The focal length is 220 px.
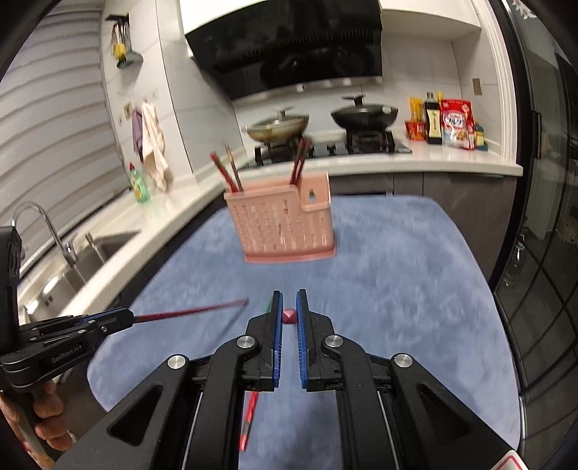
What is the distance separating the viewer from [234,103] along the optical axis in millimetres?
1161

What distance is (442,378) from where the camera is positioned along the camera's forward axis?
18.3 cm

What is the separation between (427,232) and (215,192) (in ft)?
2.452

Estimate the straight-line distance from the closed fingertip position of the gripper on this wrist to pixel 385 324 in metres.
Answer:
0.207

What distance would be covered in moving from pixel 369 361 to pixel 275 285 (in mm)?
328

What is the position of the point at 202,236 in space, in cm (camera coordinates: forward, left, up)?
(59.8, 24.7, 1.8)

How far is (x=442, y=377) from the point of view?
0.602 feet

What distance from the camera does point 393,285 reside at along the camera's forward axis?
0.327 m

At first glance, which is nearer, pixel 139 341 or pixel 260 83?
pixel 139 341

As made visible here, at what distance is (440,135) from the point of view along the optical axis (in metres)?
0.809

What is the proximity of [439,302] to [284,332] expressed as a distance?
23.8cm

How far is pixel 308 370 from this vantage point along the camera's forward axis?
6.4 centimetres

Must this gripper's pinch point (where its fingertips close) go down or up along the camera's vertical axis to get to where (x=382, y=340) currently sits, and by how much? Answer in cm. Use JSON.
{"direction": "down", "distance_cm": 8.9}

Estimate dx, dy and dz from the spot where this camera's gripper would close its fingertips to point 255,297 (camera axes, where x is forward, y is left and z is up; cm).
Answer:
(23.9, 6.0, -5.4)

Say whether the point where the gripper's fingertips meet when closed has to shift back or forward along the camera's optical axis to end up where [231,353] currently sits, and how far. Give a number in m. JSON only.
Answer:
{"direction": "back", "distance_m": 0.061}

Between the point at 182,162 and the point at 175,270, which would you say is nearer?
the point at 175,270

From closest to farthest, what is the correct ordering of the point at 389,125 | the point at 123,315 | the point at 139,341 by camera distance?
the point at 123,315 → the point at 139,341 → the point at 389,125

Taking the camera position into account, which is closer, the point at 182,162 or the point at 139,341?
the point at 139,341

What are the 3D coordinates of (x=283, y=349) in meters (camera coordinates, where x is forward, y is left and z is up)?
(0.276, 0.010, -0.141)

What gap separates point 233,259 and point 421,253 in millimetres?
382

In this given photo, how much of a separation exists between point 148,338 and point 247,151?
131.2 cm

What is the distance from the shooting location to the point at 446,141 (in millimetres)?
805

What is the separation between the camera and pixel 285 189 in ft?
1.162

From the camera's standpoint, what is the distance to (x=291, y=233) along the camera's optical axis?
401mm

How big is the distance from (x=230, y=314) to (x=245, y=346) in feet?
0.960

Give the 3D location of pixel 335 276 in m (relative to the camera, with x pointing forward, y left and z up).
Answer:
(0.375, -0.077, -0.056)

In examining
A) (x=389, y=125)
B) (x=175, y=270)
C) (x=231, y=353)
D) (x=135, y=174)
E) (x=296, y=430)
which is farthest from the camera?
(x=135, y=174)
